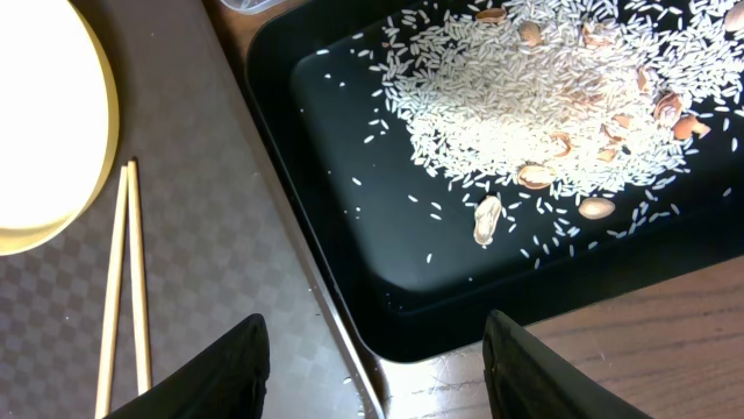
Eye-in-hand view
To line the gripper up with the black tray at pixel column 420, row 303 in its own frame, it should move 3.1 cm to the right and 7.8 cm down.
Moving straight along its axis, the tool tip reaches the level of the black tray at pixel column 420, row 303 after 11.5 cm.
